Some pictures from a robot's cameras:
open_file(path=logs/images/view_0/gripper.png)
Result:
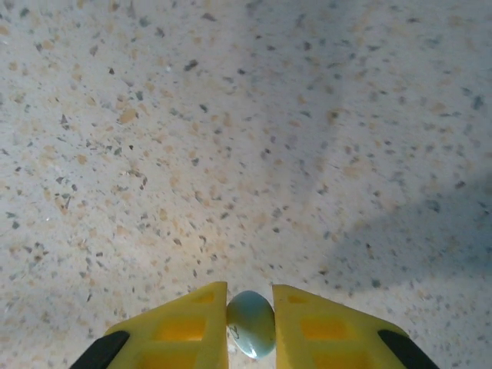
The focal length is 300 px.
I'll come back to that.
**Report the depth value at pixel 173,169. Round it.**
Roughly 10 cm from the viewpoint.

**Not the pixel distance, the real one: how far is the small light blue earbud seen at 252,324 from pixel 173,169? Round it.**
My estimate is 5 cm.

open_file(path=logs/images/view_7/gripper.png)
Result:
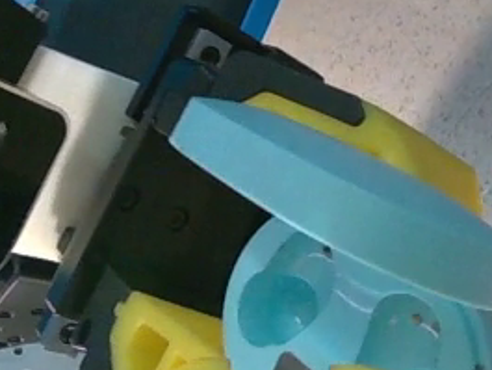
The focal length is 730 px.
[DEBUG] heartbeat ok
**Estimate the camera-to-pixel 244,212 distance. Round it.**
The depth is 18 cm.

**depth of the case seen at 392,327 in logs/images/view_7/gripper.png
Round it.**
I'd say 12 cm.

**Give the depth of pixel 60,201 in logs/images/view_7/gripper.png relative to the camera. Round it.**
I'd say 19 cm.

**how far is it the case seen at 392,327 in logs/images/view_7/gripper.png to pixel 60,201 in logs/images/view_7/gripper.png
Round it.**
I get 10 cm.

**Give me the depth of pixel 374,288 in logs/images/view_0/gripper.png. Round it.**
I'd estimate 12 cm.

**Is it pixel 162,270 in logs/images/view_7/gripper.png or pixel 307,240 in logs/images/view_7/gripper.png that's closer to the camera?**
pixel 307,240 in logs/images/view_7/gripper.png

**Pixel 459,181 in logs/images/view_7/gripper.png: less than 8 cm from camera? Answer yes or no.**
no

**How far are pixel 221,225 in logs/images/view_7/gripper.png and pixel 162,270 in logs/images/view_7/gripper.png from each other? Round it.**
I get 2 cm.

